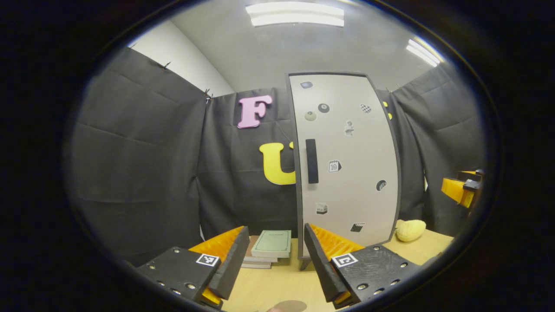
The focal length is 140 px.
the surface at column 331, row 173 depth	43.1 centimeters
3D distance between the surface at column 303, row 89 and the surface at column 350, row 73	24.8 centimeters
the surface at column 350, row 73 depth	44.3 centimeters
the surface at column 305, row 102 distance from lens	48.7 centimeters
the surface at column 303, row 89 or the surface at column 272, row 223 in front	The surface at column 303, row 89
